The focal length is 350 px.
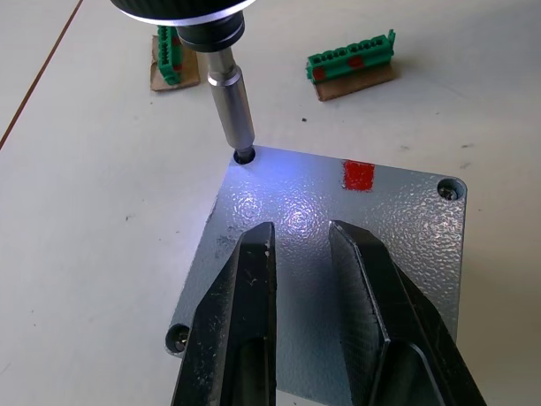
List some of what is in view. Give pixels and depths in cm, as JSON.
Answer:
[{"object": "lid", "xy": [305, 258], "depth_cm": 10.4}]

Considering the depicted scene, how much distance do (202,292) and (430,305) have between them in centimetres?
6.3

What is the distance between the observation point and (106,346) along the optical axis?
0.506 ft

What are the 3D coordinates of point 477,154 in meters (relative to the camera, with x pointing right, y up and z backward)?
(0.103, 0.024, -0.173)

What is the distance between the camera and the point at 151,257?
170mm

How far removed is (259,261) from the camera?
0.08 metres

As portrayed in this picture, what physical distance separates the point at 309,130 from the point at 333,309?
0.12 m

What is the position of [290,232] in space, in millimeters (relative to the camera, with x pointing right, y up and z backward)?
(6, -9, -109)

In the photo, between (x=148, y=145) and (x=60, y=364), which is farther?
(x=148, y=145)

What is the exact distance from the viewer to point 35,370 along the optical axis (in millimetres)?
153

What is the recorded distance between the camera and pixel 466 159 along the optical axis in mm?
173

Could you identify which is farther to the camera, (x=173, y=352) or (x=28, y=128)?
(x=28, y=128)

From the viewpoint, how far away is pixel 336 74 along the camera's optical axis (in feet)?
0.63

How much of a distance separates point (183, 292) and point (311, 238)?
0.04m

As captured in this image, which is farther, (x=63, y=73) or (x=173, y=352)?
(x=63, y=73)

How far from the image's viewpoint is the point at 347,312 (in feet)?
0.27

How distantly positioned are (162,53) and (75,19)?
0.11 m

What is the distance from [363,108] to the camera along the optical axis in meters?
0.19
